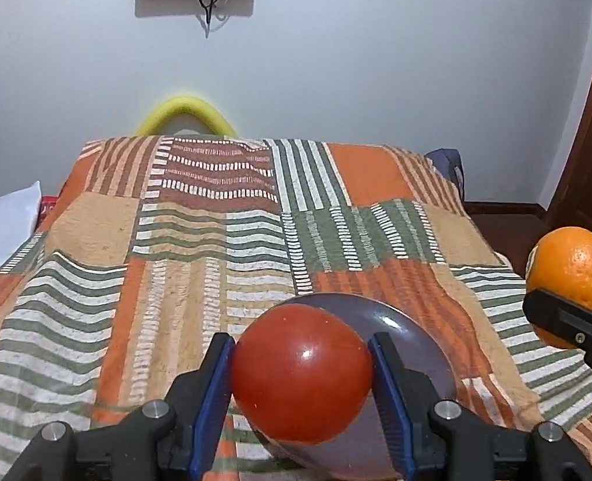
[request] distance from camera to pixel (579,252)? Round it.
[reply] 14 centimetres from the camera.
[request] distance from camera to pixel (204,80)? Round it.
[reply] 117 centimetres from the camera.
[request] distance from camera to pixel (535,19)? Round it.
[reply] 121 centimetres from the camera.
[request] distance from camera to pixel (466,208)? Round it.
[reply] 179 centimetres from the camera.
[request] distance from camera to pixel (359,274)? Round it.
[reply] 43 centimetres from the camera.
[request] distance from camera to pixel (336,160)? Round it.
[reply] 61 centimetres from the camera.
